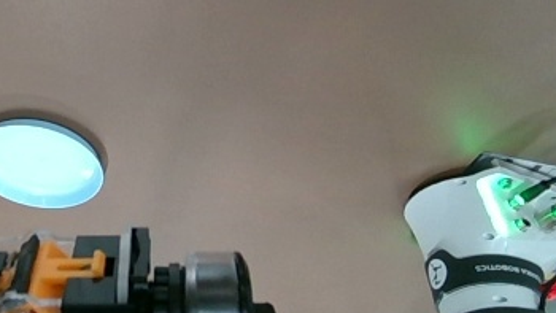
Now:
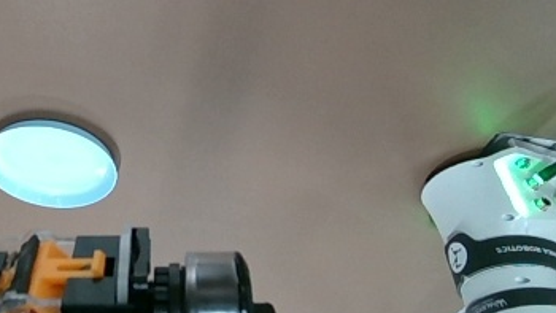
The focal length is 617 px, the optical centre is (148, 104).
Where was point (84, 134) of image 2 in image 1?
[73, 135]
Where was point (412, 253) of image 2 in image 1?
[392, 268]
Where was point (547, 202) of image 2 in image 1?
[527, 223]
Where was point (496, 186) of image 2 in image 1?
[478, 205]
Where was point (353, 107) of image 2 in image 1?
[341, 120]
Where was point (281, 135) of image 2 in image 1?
[269, 145]
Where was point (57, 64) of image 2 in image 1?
[49, 64]
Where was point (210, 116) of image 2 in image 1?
[199, 123]
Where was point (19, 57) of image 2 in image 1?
[11, 56]
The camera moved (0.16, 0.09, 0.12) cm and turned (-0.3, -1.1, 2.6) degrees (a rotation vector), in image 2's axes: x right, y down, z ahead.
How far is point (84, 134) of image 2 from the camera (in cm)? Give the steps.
Same point in image 1: (73, 135)
Lens distortion: small
With the camera's turn undone = (73, 135) rotated by (0.3, 1.1, -2.6) degrees = (86, 135)
Shift in x = 86 - 84 = 2 px, too small to triangulate
Depth ~ 81.1 cm
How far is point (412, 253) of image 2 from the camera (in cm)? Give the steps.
Same point in image 1: (392, 268)
Lens distortion: small
With the camera's turn undone = (392, 268) rotated by (0.3, 1.1, -2.6) degrees = (413, 254)
Shift in x = 413 - 412 = 1 px, too small to triangulate
Depth ~ 100.1 cm
